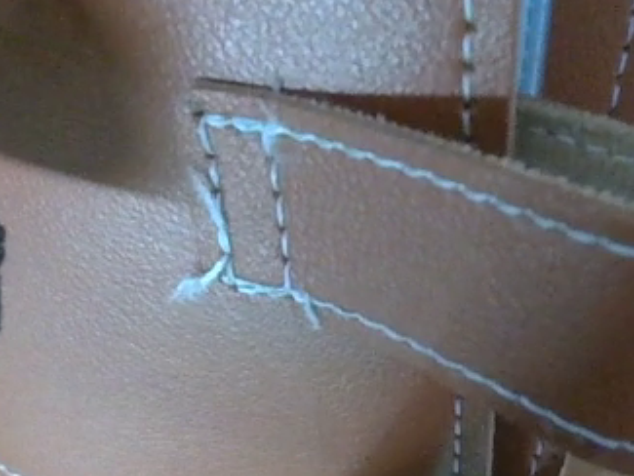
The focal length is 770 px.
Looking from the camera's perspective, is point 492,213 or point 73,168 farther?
point 73,168

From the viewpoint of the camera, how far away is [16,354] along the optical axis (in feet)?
0.320

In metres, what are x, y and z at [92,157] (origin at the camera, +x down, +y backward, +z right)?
(-0.008, -0.078, -0.021)

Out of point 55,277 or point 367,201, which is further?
point 55,277

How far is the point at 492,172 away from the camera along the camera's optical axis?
0.180ft

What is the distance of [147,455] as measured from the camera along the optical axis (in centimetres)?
9.6

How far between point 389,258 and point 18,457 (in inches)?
2.71

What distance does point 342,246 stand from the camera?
6.7 cm

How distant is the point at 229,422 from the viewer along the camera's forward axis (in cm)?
8.8

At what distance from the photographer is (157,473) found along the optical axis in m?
0.098

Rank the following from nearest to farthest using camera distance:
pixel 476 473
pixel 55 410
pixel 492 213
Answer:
pixel 492 213
pixel 476 473
pixel 55 410

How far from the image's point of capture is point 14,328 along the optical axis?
3.76 inches

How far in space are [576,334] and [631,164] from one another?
0.59 inches

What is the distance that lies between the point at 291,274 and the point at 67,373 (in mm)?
37

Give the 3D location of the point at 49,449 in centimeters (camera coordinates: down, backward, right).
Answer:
(2.8, -10.4, -3.5)

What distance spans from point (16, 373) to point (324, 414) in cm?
4.2

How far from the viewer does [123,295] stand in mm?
85

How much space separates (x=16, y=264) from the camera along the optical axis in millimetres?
90

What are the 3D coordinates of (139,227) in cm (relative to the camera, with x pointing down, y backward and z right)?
(-0.1, -7.9, -1.7)

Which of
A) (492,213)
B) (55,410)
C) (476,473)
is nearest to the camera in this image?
(492,213)
